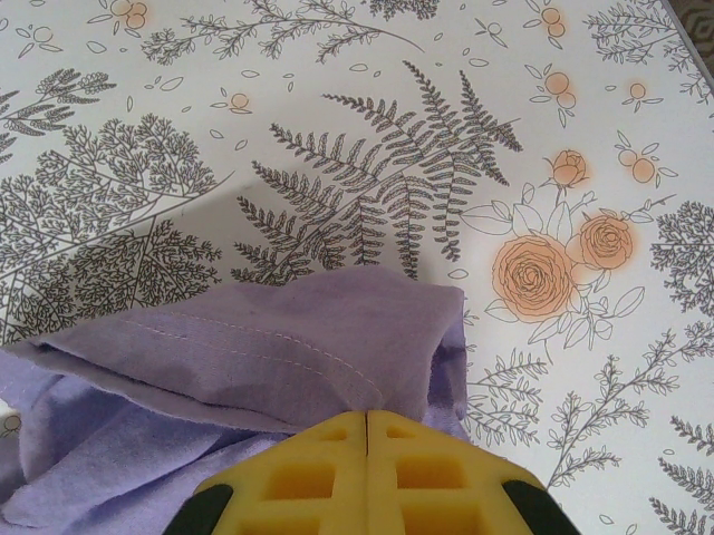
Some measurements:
Where along the depth axis is pixel (686, 118), counting from the camera? (Unit: inches)

8.7 inches.

Judging from the image, how far is pixel (686, 118) from pixel (266, 32)? (Unit: inches)

8.5 inches.

how far is it pixel (403, 492) to pixel (301, 496)
(Unit: inches)

0.8 inches.

How far back is pixel (266, 32) relative to pixel (452, 448), as seen by the camera? (Unit: inches)

5.3 inches.

Can you measure pixel (245, 249) to pixel (452, 448)? (Unit: inches)

5.6 inches.

